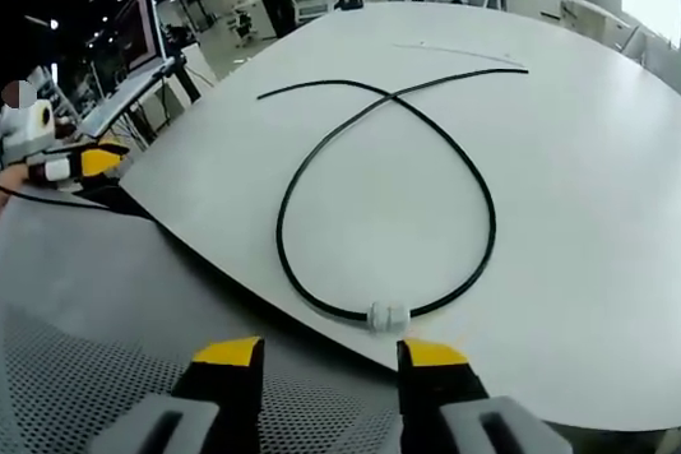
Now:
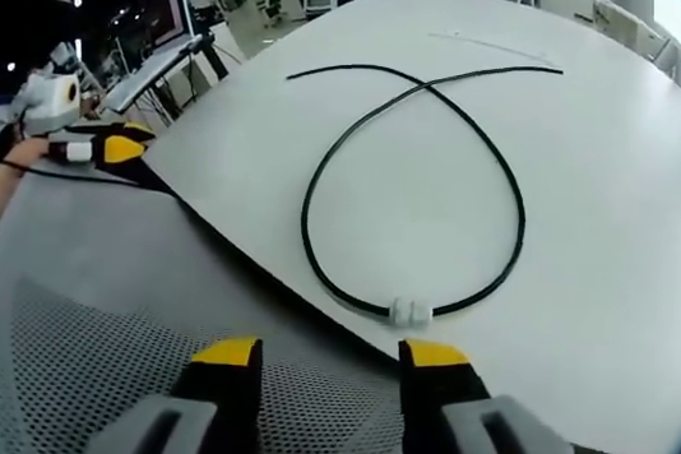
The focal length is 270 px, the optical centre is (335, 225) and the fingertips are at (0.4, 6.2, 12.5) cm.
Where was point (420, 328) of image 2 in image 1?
[399, 330]
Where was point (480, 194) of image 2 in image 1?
[449, 198]
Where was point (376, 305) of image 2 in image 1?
[354, 311]
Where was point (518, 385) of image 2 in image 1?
[502, 380]
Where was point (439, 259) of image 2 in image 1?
[411, 263]
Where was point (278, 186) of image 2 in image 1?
[252, 204]
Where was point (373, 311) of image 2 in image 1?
[350, 318]
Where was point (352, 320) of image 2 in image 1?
[331, 328]
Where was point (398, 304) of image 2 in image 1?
[375, 308]
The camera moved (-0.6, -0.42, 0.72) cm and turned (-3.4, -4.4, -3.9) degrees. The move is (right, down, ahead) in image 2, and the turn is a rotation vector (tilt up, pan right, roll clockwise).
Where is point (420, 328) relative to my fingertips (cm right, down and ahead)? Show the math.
Match in image 1: (399, 330)
Lens distortion: small
Without the rotation = (399, 330) rotated by (3.4, 4.4, 3.9) degrees = (413, 319)
Shift in y = 319 - 328 = -9 px, too small to triangulate
Estimated depth ~ 19.3 cm
Right of the camera ~ 6.6 cm
Down from the camera ~ 8.1 cm
From the fingertips = (right, down, depth) - fingertips = (6.6, 8.1, 19.3) - (0.4, 6.2, 12.5) = (6.2, 1.9, 6.8) cm
Between the fingers? no
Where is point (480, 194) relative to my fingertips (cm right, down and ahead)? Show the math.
Match in image 1: (449, 198)
Lens distortion: too large to triangulate
Estimated depth ~ 23.9 cm
Right of the camera ~ 14.3 cm
Down from the camera ~ -3.1 cm
From the fingertips = (right, down, depth) - fingertips = (14.3, -3.1, 23.9) - (0.4, 6.2, 12.5) = (13.9, -9.3, 11.4) cm
Between the fingers? no
